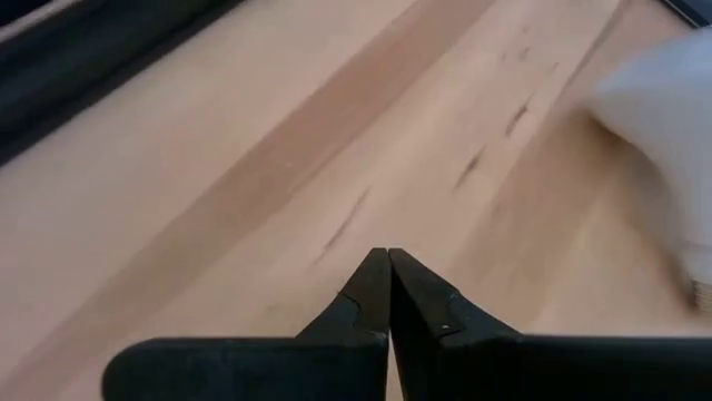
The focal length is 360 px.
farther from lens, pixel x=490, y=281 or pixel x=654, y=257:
Pixel x=654, y=257
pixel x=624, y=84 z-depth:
17cm
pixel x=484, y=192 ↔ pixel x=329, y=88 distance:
8cm
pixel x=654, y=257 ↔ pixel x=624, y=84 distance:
8cm
